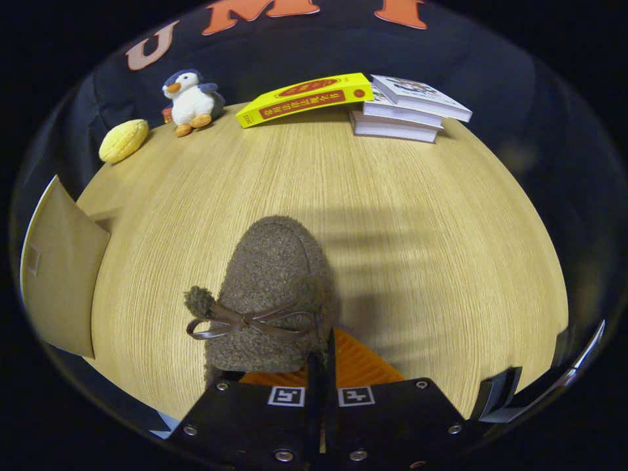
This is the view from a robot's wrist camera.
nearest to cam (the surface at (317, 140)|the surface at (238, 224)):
the surface at (238, 224)
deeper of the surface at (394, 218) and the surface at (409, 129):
the surface at (409, 129)
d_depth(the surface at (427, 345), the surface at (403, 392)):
9.3 cm
